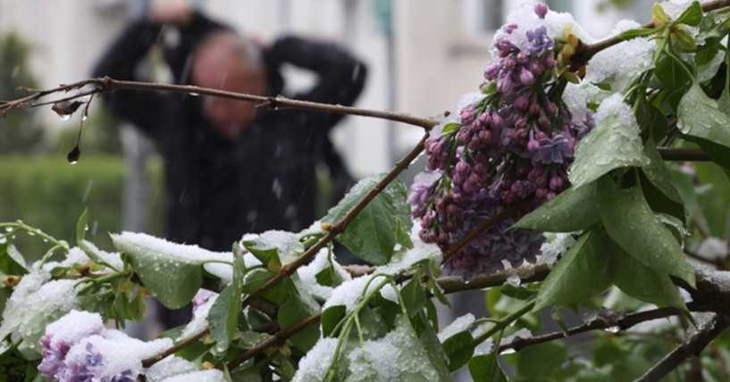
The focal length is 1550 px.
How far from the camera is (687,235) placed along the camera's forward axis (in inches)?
42.5

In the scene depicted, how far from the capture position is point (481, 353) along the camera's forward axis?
47.9 inches

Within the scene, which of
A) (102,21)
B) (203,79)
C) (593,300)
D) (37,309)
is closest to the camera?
(37,309)

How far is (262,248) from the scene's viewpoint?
1.17 m

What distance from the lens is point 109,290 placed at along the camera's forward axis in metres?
1.25

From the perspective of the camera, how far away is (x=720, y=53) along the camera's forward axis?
3.58 ft

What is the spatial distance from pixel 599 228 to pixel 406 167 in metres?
0.22

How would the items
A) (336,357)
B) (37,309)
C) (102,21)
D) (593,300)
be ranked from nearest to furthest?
1. (336,357)
2. (37,309)
3. (593,300)
4. (102,21)

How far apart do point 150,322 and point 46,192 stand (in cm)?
1080

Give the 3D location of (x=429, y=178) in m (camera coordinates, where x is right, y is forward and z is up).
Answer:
(0.05, 1.15, 0.01)

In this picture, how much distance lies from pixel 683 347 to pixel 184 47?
4.05 meters

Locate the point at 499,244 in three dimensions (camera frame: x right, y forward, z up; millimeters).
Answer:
(96, 1097, -38)

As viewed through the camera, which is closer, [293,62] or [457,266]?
[457,266]

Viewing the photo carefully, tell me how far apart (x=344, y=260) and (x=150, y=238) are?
2.35 metres

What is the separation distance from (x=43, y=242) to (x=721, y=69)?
0.62 meters

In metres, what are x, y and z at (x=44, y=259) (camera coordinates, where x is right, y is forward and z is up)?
(-0.27, 1.32, -0.06)

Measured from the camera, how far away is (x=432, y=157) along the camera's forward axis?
1.11 m

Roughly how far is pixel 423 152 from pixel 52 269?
1.19 ft

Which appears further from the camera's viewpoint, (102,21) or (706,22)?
(102,21)

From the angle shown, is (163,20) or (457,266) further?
(163,20)

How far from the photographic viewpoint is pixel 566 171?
3.43 feet

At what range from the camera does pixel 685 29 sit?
3.48 feet

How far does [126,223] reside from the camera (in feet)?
31.8
